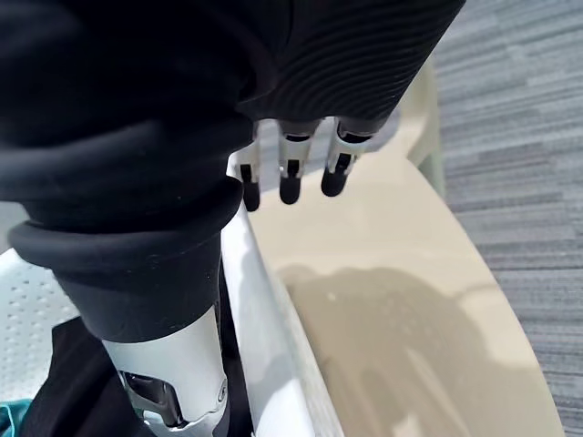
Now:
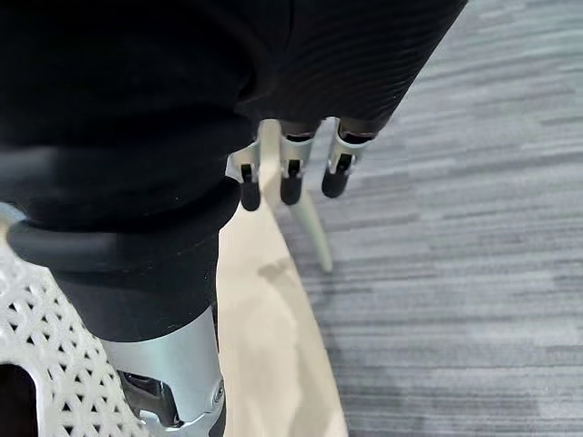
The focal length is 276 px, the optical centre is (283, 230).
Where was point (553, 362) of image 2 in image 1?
out of view
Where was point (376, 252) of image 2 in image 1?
[501, 237]
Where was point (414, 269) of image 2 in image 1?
[554, 259]
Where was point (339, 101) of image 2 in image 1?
on the gripper
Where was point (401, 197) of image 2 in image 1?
[534, 172]
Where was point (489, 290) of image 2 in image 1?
out of view
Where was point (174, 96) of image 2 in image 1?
on the gripper
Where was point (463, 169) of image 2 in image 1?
out of view
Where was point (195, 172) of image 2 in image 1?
on the gripper
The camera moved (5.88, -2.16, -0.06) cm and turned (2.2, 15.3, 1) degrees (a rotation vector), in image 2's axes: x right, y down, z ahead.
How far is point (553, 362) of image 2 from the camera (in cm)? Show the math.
In image 1: out of view, so can't triangulate
Depth by eye ≈ 47.4 cm
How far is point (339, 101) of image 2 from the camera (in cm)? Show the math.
In image 1: it moves with the camera, so can't triangulate
Depth by eye ≈ 7.3 cm
